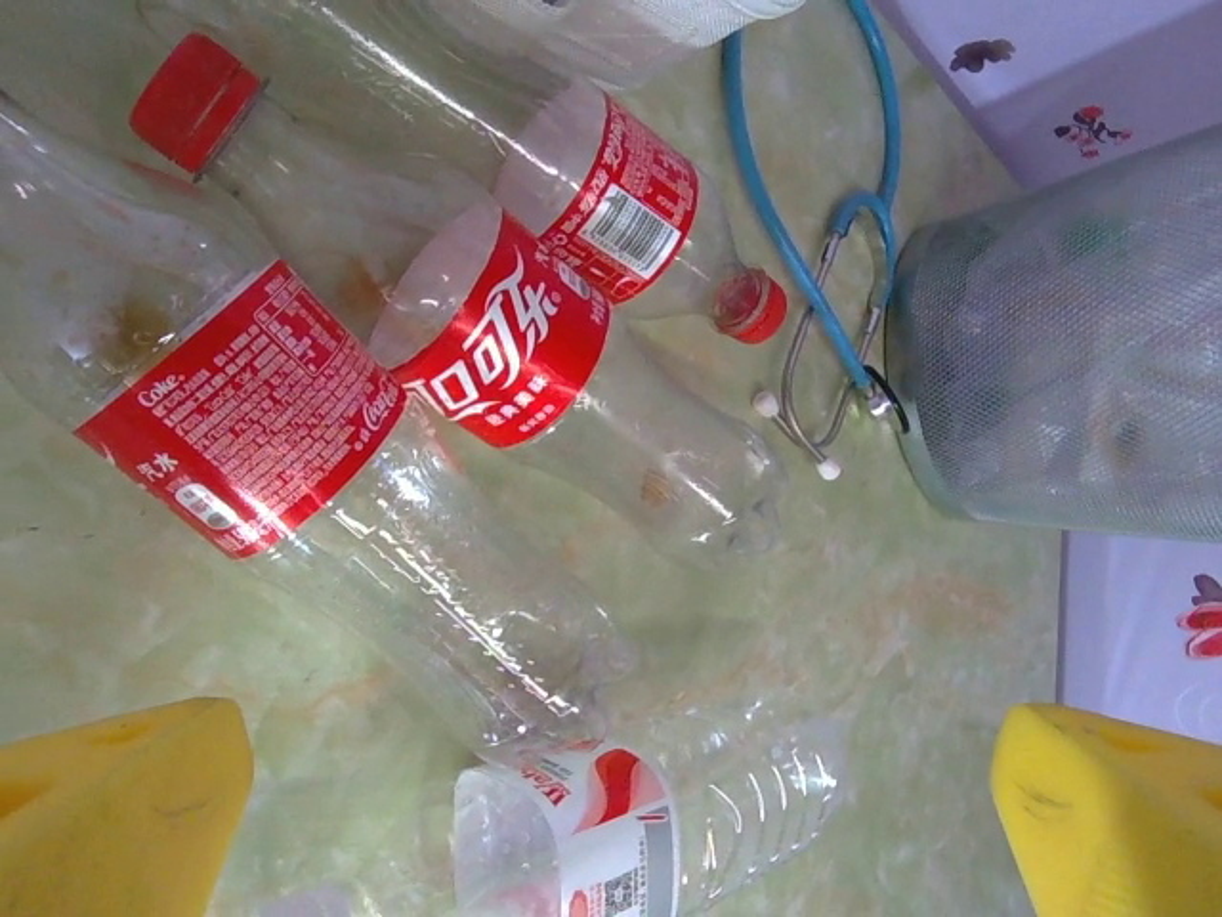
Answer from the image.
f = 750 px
1. right or left: where does the red Coke label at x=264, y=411 have to go to get to the smaller bottle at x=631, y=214?
right
2. hey, in this photo is the stethoscope on the left or right side of the red Coke label?
right
3. Is the red Coke label too wide for fingers limited to a 40 millimetres opening?
yes
